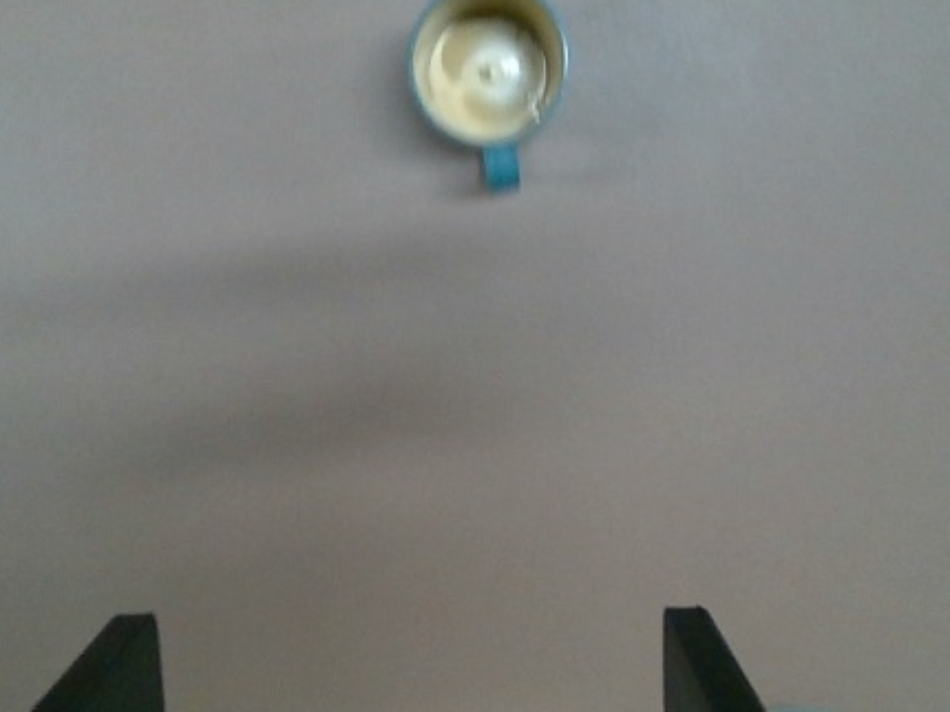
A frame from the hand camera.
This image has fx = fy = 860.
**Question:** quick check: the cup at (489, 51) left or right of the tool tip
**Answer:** right

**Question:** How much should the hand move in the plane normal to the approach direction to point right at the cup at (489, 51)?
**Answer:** 25 millimetres right, 174 millimetres up

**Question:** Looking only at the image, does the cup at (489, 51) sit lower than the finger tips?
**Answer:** no

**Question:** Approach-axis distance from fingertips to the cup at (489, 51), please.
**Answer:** 373 millimetres

